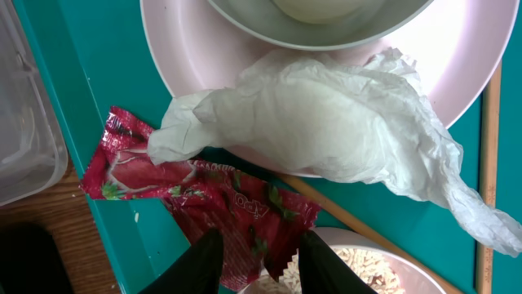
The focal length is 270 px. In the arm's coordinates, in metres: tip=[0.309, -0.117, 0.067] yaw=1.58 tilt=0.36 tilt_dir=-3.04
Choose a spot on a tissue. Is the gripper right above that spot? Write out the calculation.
Tissue: pixel (339, 119)
Going straight down, the gripper lands at: (260, 226)
Error right in the image: about 0.031 m
Error up in the image: about 0.044 m
Image right, in the arm's axes = (cos(yaw), sin(yaw)) = (cos(1.58), sin(1.58)) = (-0.009, 1.000)
Image up, in the arm's axes = (-sin(yaw), cos(yaw)) = (-1.000, -0.009)
Move = error right * image right + error up * image up = 0.031 * (-0.009, 1.000) + 0.044 * (-1.000, -0.009) = (-0.044, 0.031) m
New position = tip + move = (0.309, -0.117) + (-0.044, 0.031) = (0.265, -0.086) m
Length of the move = sqrt((-0.044)^2 + 0.031^2) = 0.054 m
Lined up (within 0.02 m)? 0.054 >= 0.02, so no
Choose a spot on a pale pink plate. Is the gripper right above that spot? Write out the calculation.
Pale pink plate: pixel (453, 37)
Going straight down, the gripper lands at: (260, 226)
Error right in the image: about 0.102 m
Error up in the image: about 0.089 m
Image right, in the arm's axes = (cos(yaw), sin(yaw)) = (cos(1.58), sin(1.58)) = (-0.009, 1.000)
Image up, in the arm's axes = (-sin(yaw), cos(yaw)) = (-1.000, -0.009)
Move = error right * image right + error up * image up = 0.102 * (-0.009, 1.000) + 0.089 * (-1.000, -0.009) = (-0.090, 0.101) m
New position = tip + move = (0.309, -0.117) + (-0.090, 0.101) = (0.219, -0.016) m
Length of the move = sqrt((-0.090)^2 + 0.101^2) = 0.135 m
Lined up (within 0.02 m)? 0.135 >= 0.02, so no
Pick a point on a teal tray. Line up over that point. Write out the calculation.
Teal tray: pixel (86, 36)
Going straight down, the gripper lands at: (260, 226)
Error right in the image: about -0.109 m
Error up in the image: about 0.093 m
Image right, in the arm's axes = (cos(yaw), sin(yaw)) = (cos(1.58), sin(1.58)) = (-0.009, 1.000)
Image up, in the arm's axes = (-sin(yaw), cos(yaw)) = (-1.000, -0.009)
Move = error right * image right + error up * image up = -0.109 * (-0.009, 1.000) + 0.093 * (-1.000, -0.009) = (-0.092, -0.110) m
New position = tip + move = (0.309, -0.117) + (-0.092, -0.110) = (0.217, -0.227) m
Length of the move = sqrt((-0.092)^2 + (-0.110)^2) = 0.143 m
Lined up to begin with (within 0.02 m)? 0.143 >= 0.02, so no
